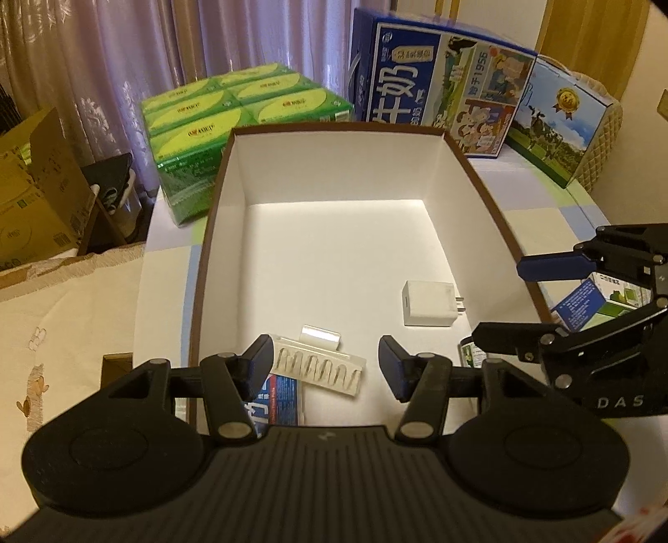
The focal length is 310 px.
Q: camera distance: the brown-rimmed white cardboard box located at (334, 130) less than the surface at (208, 27)? (Y/N)
Not visible? Then just say "N/A".
A: Y
